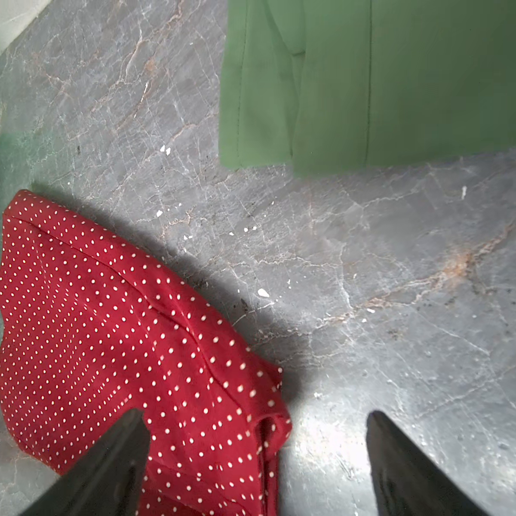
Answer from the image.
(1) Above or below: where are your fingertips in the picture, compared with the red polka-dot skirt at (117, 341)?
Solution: below
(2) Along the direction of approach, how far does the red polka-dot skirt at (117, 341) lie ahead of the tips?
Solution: around 15.1 centimeters
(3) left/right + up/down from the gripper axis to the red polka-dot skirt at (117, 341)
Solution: left: 13.7 centimeters, then down: 10.1 centimeters
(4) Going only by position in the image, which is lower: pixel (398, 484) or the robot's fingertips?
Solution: pixel (398, 484)
